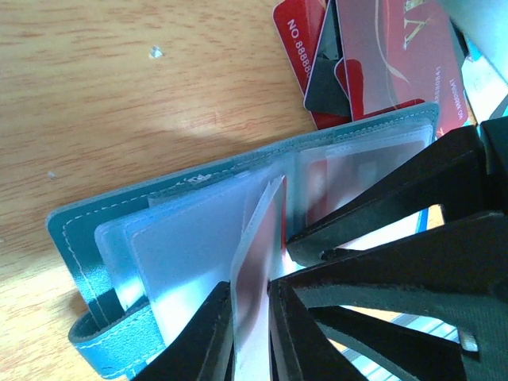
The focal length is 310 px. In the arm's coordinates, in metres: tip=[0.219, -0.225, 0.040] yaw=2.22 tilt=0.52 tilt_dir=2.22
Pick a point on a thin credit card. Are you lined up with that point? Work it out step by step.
Thin credit card: at (325, 95)
Where the gripper would land: (253, 298)
Error right in the picture ≈ 0.047 m
Error up in the picture ≈ 0.052 m
Picture right, in the arm's axes = (cos(yaw), sin(yaw)) = (cos(2.22), sin(2.22)) = (-0.605, 0.797)
Picture up, in the arm's axes = (-sin(yaw), cos(yaw)) = (-0.797, -0.605)
Move = error right * picture right + error up * picture up = 0.047 * (-0.605, 0.797) + 0.052 * (-0.797, -0.605) = (-0.070, 0.006) m
Target = tip + move = (0.219, -0.225) + (-0.070, 0.006) = (0.149, -0.219) m
Distance to move = sqrt((-0.070)^2 + 0.006^2) = 0.070 m
Lined up (within 0.02 m)? 0.070 >= 0.02, so no
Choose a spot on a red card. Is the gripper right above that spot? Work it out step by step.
Red card: at (297, 17)
Where the gripper would land: (253, 298)
Error right in the picture ≈ 0.033 m
Error up in the picture ≈ 0.078 m
Picture right, in the arm's axes = (cos(yaw), sin(yaw)) = (cos(2.22), sin(2.22)) = (-0.605, 0.797)
Picture up, in the arm's axes = (-sin(yaw), cos(yaw)) = (-0.797, -0.605)
Move = error right * picture right + error up * picture up = 0.033 * (-0.605, 0.797) + 0.078 * (-0.797, -0.605) = (-0.082, -0.021) m
Target = tip + move = (0.219, -0.225) + (-0.082, -0.021) = (0.137, -0.246) m
Distance to move = sqrt((-0.082)^2 + (-0.021)^2) = 0.085 m
Lined up (within 0.02 m)? 0.085 >= 0.02, so no
